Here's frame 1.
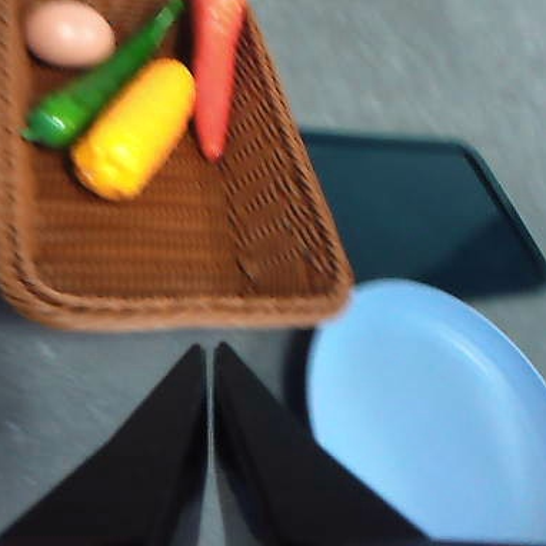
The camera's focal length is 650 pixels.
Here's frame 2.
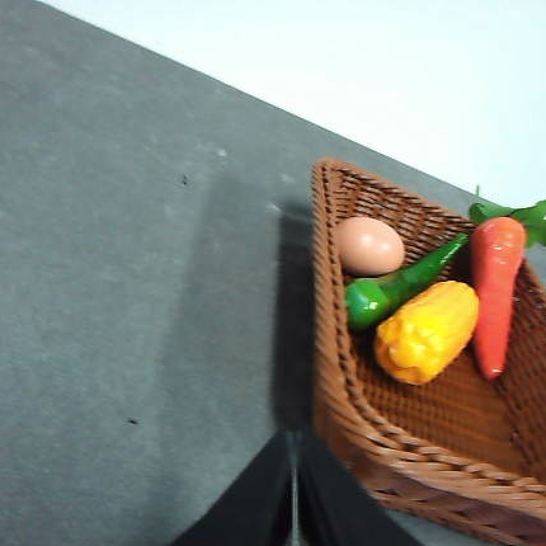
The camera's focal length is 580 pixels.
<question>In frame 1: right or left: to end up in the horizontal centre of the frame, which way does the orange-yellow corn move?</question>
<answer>right</answer>
